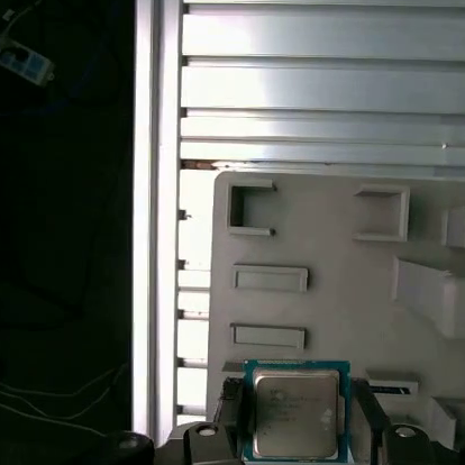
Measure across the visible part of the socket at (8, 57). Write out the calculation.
Real size: about 7.4 cm
Opposite edges: (4, 66), (17, 42)
Size in the image = sqrt((17 - 4)^2 + (66 - 42)^2) = 27 px
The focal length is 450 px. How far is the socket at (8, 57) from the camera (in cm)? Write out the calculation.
Depth = focal length * real size / size in the image = 450 * 7.4 / 27 = 123.3 cm
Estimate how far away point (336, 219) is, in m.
0.340
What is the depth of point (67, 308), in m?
1.216
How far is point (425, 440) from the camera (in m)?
0.106
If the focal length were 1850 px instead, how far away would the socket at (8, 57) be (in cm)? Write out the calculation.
Depth = focal length * real size / size in the image = 1850 * 7.4 / 27 = 507.0 cm
